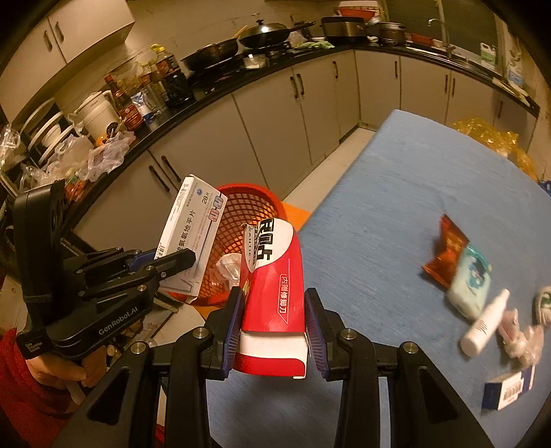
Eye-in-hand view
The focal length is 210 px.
> For this image, determine the depth of the basket located at (248, 203). I need it in inches.
14.0
> What's the difference between how far the red snack wrapper located at (446, 248) is and how far the spot at pixel (297, 289) is from the camera (inches)?
2.3
> Which is the more distant of the blue table located at (396, 214) and the spot at pixel (211, 172)?
spot at pixel (211, 172)
> how far away is the blue table located at (396, 214) from the basket located at (248, 203)
I need it in inches.
9.2
> From the camera's viewpoint, is the spot at pixel (260, 242) closer in than the spot at pixel (429, 126)?
Yep
> Depth reading at the spot at pixel (285, 337) (inches)?
3.8
> quick q: the spot at pixel (179, 273) farther from cam than the spot at pixel (288, 201)?
Nope
> Give an estimate of the distance between the red snack wrapper located at (446, 248) and the spot at pixel (288, 201). I need it in inches.
44.9
